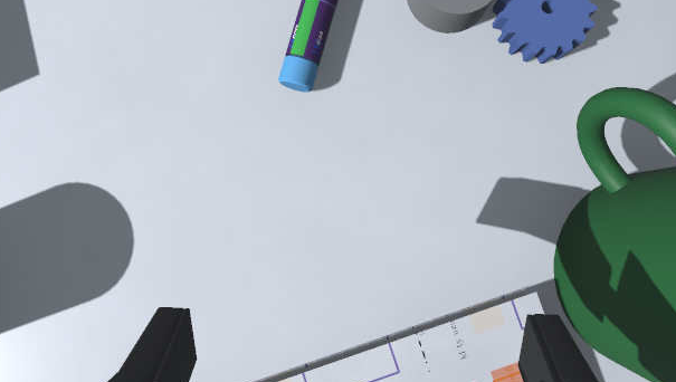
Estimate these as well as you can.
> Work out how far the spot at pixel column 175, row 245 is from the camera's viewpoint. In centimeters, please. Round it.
25
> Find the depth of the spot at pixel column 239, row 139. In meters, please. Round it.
0.25
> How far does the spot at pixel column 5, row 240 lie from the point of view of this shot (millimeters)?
254
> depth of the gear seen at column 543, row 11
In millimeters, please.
239
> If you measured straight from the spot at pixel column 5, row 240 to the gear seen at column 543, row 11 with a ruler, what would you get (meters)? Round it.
0.25
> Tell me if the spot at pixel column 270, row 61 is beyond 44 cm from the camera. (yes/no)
No.
